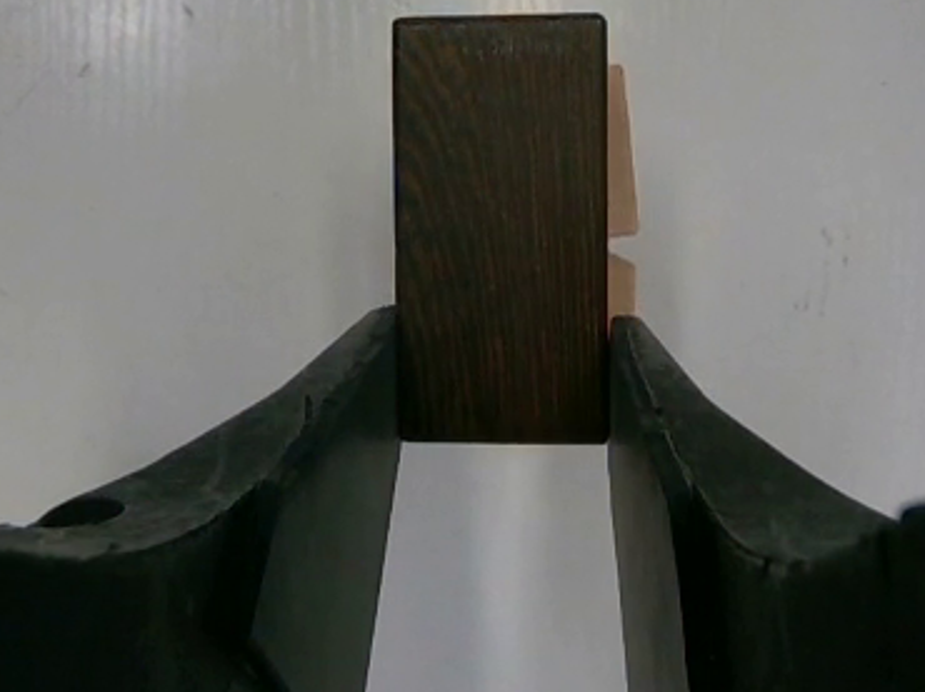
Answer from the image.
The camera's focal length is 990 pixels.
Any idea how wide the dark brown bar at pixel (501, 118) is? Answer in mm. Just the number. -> 29
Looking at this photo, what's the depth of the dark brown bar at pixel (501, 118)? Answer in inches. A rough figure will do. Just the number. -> 5
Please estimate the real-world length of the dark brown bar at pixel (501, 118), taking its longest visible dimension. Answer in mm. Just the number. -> 59
